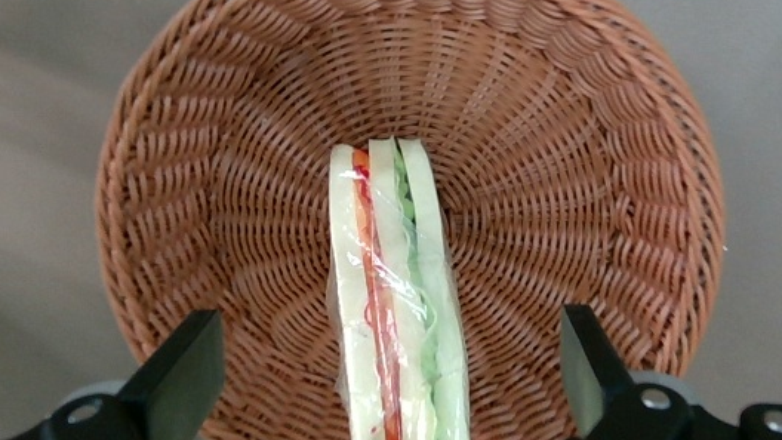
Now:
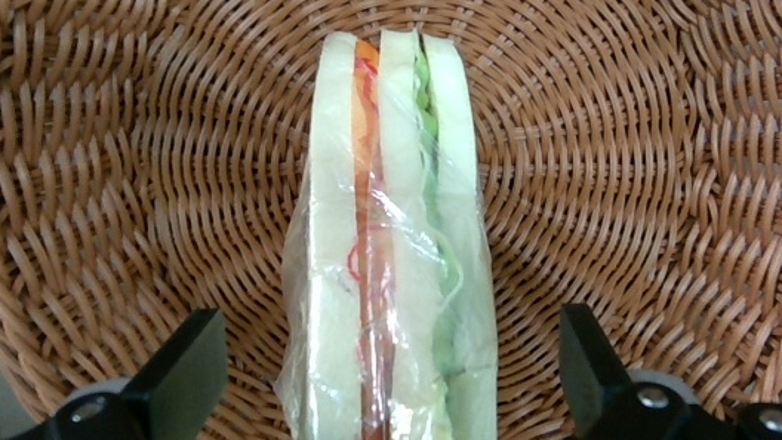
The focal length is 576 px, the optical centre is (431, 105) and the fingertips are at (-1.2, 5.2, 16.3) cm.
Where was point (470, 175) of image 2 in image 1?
[439, 243]
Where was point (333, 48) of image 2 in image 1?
[337, 158]
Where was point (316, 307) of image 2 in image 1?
[348, 347]
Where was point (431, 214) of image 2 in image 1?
[414, 275]
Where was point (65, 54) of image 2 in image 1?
[160, 187]
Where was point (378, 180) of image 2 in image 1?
[377, 256]
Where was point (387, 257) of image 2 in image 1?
[389, 306]
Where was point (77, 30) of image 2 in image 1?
[165, 169]
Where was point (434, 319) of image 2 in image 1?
[420, 346]
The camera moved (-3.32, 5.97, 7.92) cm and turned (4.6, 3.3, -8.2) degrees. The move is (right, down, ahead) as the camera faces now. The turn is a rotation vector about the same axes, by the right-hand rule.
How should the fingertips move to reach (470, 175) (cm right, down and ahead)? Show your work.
Match in image 1: (439, 243)
Lens distortion: small
Without the rotation = (439, 243) rotated by (-4.6, -3.3, 8.2) degrees = (382, 290)
Disparity in y = 290 - 175 = 115 px
Pixels from centre = 290 - 105 = 185 px
Depth = (focal length × move down - pixels from centre × move ahead) / disparity = (576 × 5.97 - 185 × 7.92) / 115 = (3438.72 - 1465.2) / 115 = 1973.52 / 115 = 17.2 cm
Right of the camera = (x - centre x) × depth / focal length = (470 - 431) × 17.2 / 576 = 1.2 cm
Down from the camera = (y - centre y) × depth / focal length = (175 - 105) × 17.2 / 576 = 2.1 cm
From the fingertips = (right, down, depth) - fingertips = (1.2, 2.1, 17.2) - (-1.2, 5.2, 16.3) = (2.4, -3.1, 0.9) cm
Between the fingers? no
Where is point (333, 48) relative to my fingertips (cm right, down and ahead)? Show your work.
Match in image 1: (337, 158)
Lens distortion: small
Without the rotation = (337, 158) rotated by (-4.6, -3.3, 8.2) degrees = (291, 189)
Disparity in y = 189 - 48 = 141 px
Pixels from centre = 189 - 105 = 84 px
Depth = (focal length × move down - pixels from centre × move ahead) / disparity = (576 × 5.97 - 84 × 7.92) / 141 = (3438.72 - 665.28) / 141 = 2773.44 / 141 = 19.7 cm
Right of the camera = (x - centre x) × depth / focal length = (333 - 431) × 19.7 / 576 = -3.4 cm
Down from the camera = (y - centre y) × depth / focal length = (48 - 105) × 19.7 / 576 = -1.9 cm
From the fingertips = (right, down, depth) - fingertips = (-3.4, -1.9, 19.7) - (-1.2, 5.2, 16.3) = (-2.2, -7.1, 3.4) cm
Between the fingers? no
